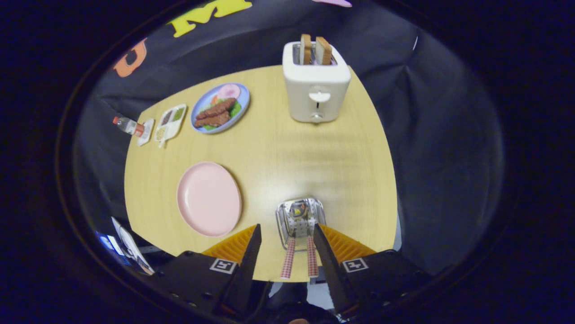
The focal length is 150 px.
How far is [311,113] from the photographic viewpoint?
0.303 metres

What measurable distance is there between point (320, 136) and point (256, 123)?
17.3 centimetres

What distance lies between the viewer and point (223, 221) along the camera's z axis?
1.003ft

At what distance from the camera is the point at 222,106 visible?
34.6 cm

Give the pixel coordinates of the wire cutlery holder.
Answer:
(298, 218)

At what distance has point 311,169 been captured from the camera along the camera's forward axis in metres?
0.330

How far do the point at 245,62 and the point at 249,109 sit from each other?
1.108ft

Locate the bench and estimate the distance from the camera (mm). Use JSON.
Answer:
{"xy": [292, 153], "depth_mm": 342}

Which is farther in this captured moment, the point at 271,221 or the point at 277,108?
the point at 277,108

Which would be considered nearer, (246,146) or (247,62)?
(246,146)

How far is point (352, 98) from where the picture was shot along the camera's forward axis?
14.75 inches

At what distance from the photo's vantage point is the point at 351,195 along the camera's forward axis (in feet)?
1.019

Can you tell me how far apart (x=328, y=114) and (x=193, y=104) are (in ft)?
1.593

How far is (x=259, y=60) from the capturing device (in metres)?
0.448

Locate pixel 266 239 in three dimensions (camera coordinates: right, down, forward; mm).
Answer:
(-60, 200, 295)

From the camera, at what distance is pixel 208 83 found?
0.430 metres

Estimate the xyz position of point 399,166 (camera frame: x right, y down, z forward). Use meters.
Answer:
(0.597, 0.008, 0.637)

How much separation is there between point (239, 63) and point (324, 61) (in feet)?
1.480

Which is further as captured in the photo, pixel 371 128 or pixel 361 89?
pixel 361 89
